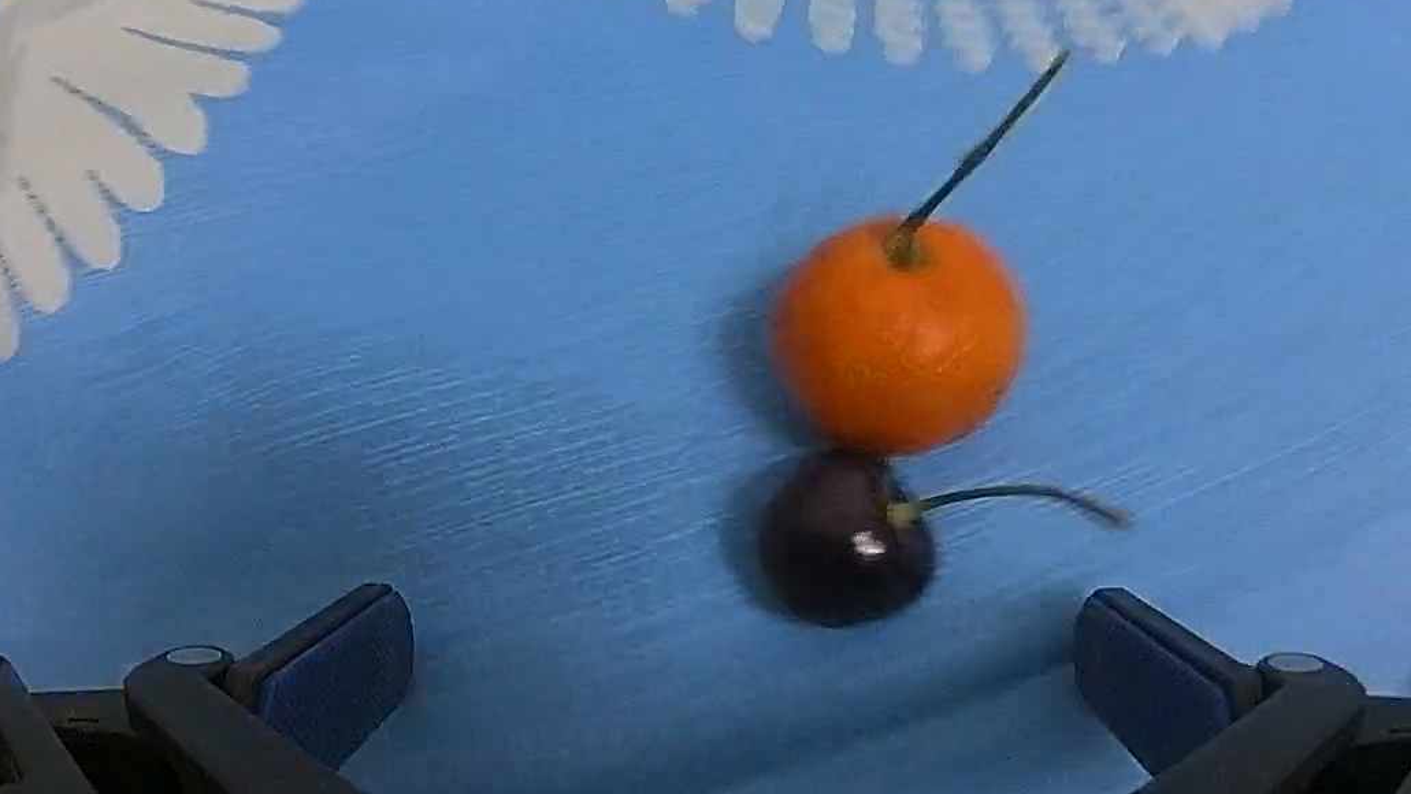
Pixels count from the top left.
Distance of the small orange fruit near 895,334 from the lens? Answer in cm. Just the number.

14.5

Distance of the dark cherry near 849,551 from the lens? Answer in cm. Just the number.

14.4

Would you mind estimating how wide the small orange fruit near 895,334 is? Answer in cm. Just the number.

3.7

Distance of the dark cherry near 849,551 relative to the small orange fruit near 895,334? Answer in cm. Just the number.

3.2

